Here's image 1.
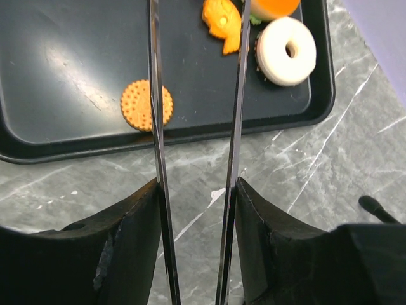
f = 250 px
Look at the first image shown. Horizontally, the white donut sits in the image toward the right.
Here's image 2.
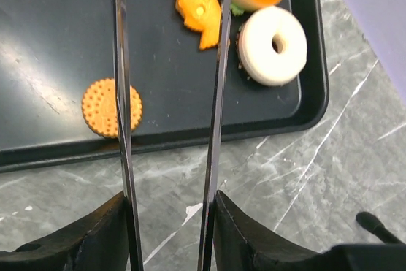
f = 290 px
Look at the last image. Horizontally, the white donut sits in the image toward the right.
